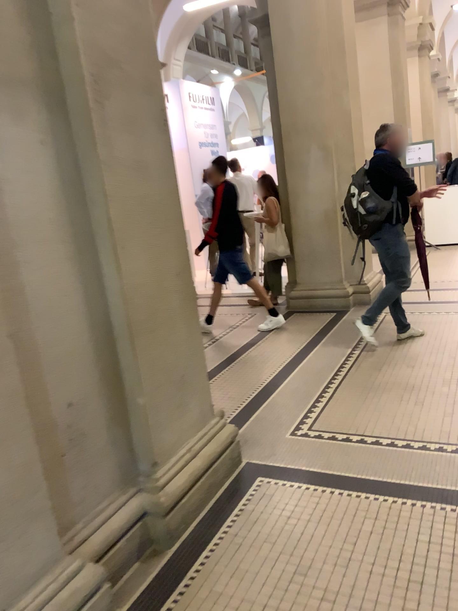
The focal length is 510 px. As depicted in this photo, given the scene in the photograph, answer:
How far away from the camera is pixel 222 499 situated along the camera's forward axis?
2443mm

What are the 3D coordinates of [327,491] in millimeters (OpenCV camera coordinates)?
(456, 883, 2395)

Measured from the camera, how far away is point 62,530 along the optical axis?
1839 millimetres

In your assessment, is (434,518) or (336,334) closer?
(434,518)

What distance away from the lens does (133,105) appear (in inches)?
84.1

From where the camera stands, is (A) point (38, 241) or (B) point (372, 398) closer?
(A) point (38, 241)

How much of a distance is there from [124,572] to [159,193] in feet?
5.23

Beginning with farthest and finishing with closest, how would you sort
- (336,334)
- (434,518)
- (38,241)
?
(336,334)
(434,518)
(38,241)

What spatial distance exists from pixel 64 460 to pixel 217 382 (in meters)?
2.09

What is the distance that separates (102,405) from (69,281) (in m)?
0.53

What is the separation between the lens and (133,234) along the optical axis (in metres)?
2.13

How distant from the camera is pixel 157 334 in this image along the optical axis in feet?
7.44

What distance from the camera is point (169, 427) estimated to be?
2342 mm

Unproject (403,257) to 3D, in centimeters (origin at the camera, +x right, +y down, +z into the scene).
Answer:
(141, -37, 414)

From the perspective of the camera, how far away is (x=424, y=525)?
208 centimetres

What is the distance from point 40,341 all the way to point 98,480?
0.64m

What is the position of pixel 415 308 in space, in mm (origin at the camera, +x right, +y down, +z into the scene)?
(1810, 41, 4980)

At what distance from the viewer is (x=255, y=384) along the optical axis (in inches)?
149

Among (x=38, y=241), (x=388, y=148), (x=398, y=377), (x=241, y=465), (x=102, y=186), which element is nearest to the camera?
(x=38, y=241)

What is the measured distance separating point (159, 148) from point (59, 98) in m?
0.52

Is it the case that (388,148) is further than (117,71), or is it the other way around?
(388,148)

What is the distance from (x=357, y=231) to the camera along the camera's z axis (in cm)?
409

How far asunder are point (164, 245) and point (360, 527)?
1479mm
